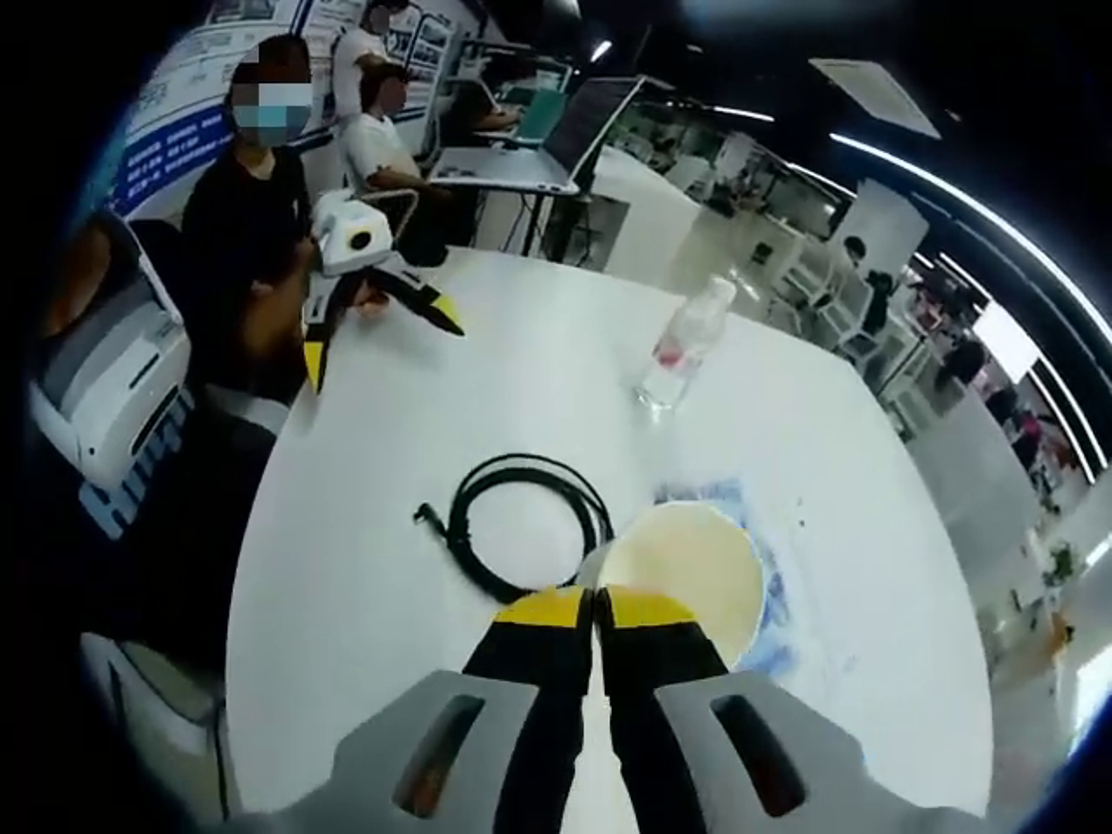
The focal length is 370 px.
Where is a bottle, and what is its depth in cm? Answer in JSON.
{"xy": [697, 325], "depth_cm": 36.0}
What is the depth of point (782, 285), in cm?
301.3
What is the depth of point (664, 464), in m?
0.394
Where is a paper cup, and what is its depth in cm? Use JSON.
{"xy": [685, 551], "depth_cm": 13.0}
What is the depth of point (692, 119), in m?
3.675
